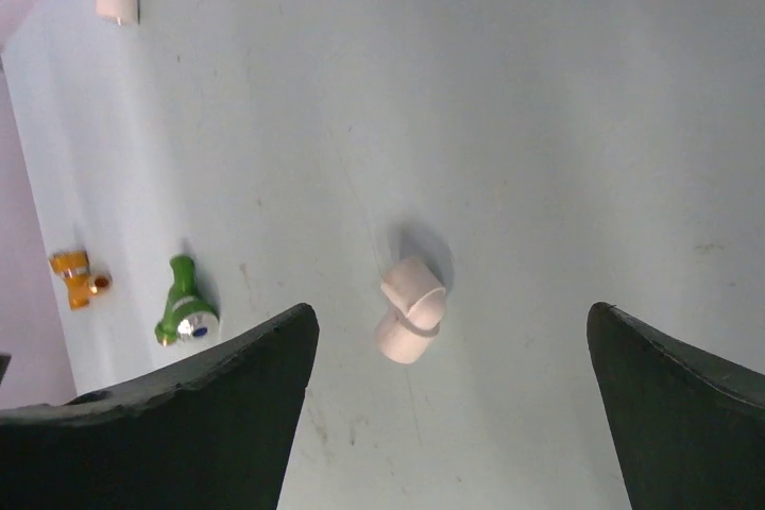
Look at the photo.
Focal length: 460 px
Query: If this photo were mirrored left-to-right, would the stubby white elbow fitting at (x=403, y=342) then appear to the left of the green faucet at (x=190, y=321)?
Result: Yes.
Query: Suppose the robot is aiming for the stubby white elbow fitting at (x=403, y=342) but is positioned above the green faucet at (x=190, y=321) by mistake. To fix this, should it move left or right?
Result: Right.
Query: Would `dist(the green faucet at (x=190, y=321)) > dist(the stubby white elbow fitting at (x=403, y=342))` evaluate to true, with dist measured from the camera?
Result: Yes.
